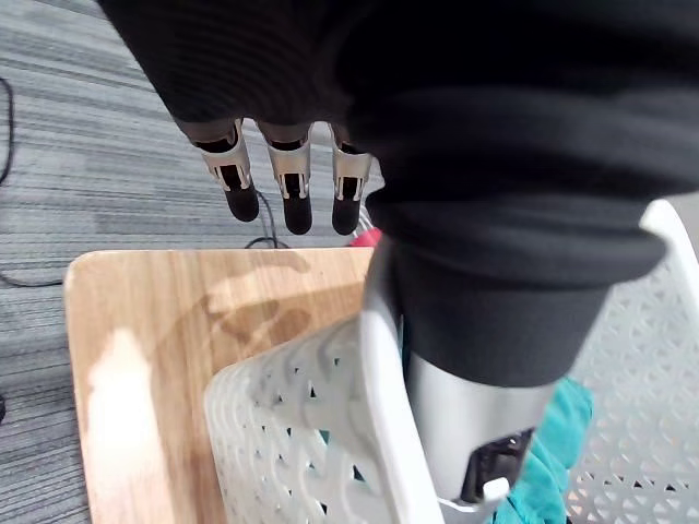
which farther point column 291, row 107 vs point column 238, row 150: point column 238, row 150
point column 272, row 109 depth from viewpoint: 8.6cm
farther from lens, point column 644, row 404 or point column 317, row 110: point column 644, row 404
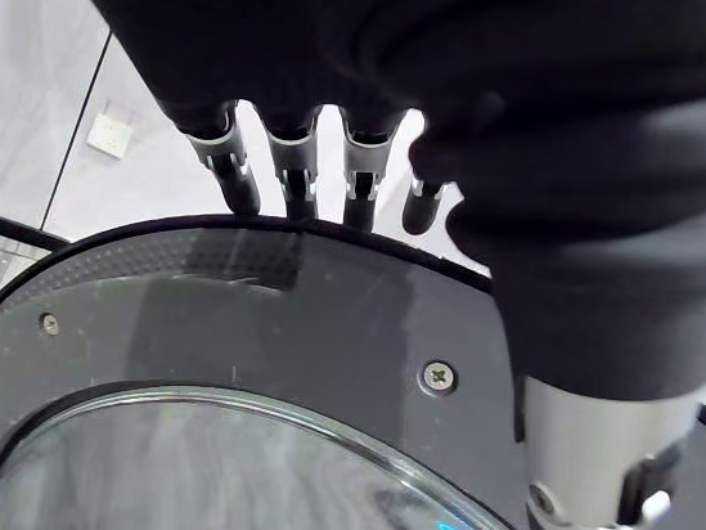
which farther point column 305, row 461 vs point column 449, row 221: point column 305, row 461
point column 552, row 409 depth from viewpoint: 6.4cm
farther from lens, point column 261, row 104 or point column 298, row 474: point column 298, row 474
